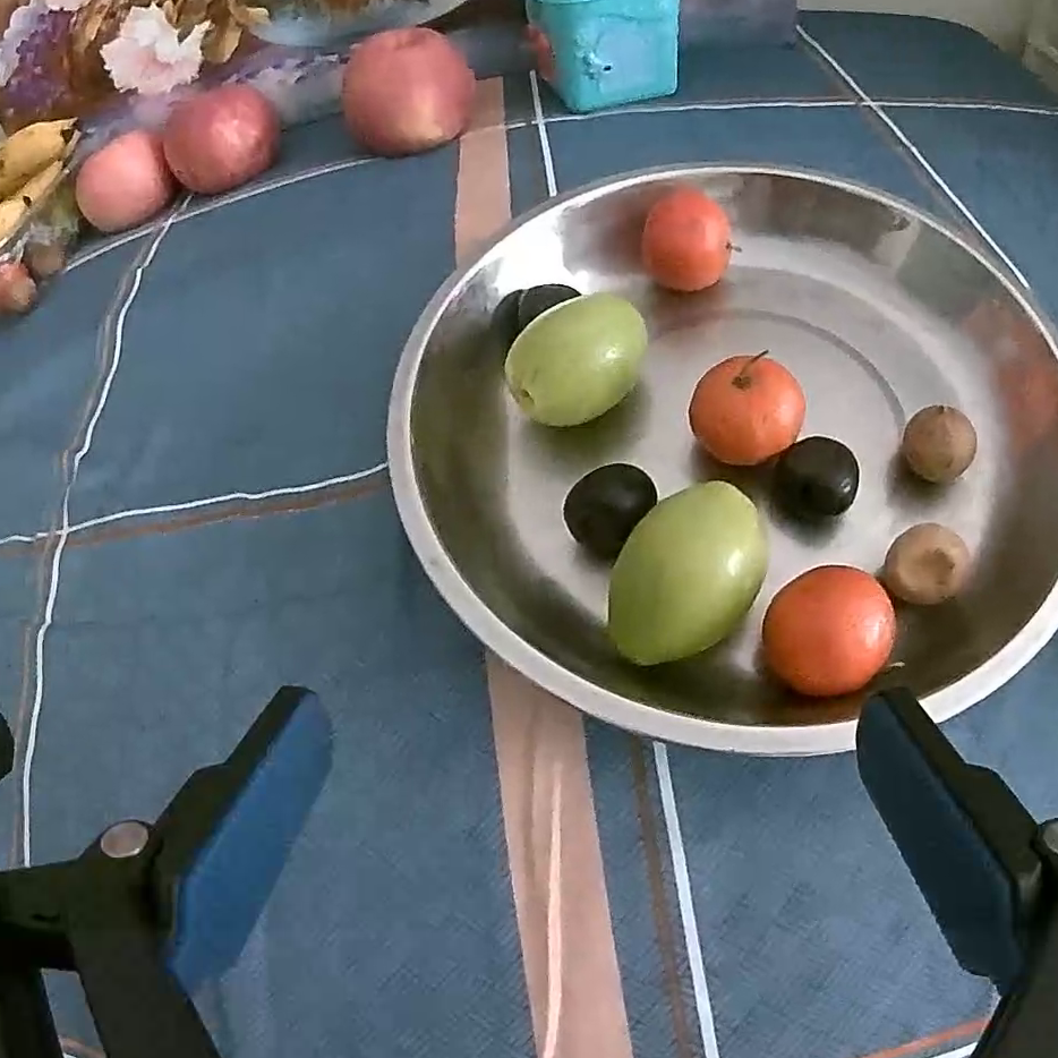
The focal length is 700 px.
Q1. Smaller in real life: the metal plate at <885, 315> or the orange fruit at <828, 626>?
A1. orange fruit

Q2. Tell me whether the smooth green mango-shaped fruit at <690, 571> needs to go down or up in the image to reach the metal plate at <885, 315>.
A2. up

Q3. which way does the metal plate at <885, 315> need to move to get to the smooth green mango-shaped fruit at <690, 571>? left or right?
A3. left

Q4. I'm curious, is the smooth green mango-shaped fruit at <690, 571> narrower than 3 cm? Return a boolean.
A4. false

